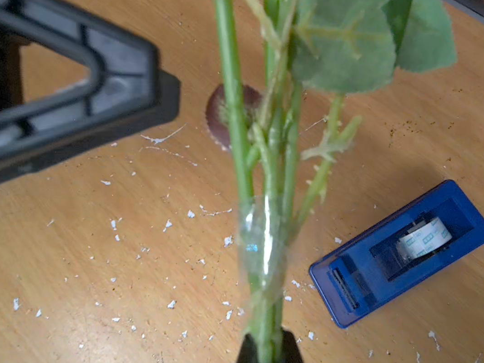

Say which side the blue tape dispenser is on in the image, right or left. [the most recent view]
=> Right.
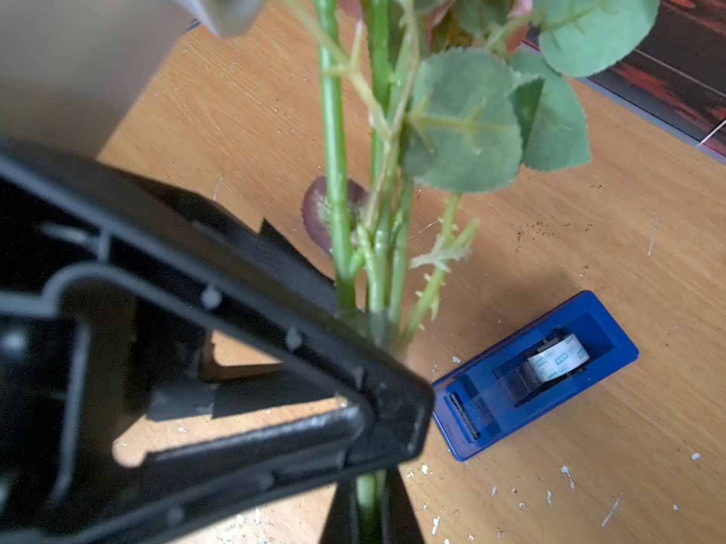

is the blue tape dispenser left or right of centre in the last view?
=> Right.
